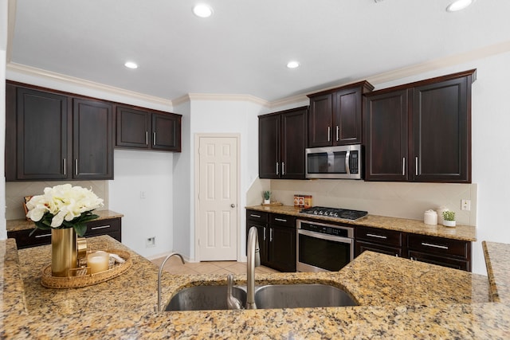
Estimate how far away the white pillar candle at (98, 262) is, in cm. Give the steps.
Endpoints: (98, 251), (98, 273)
True span ≈ 11.0 cm
Apparent span = 273 - 251 = 22 px
Focal length ≈ 250 px
Depth = focal length × true span / apparent span = 250 × 11.0 / 22 = 125.0 cm
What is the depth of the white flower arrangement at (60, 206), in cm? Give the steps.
Endpoints: (26, 206), (98, 215)
True span ≈ 32.8 cm
Apparent span = √((98 - 26)² + (215 - 206)²) = 73 px
Depth = focal length × true span / apparent span = 250 × 32.8 / 73 = 112.3 cm
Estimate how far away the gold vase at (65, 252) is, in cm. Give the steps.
Endpoints: (63, 228), (63, 277)
True span ≈ 22.7 cm
Apparent span = 277 - 228 = 49 px
Depth = focal length × true span / apparent span = 250 × 22.7 / 49 = 115.8 cm
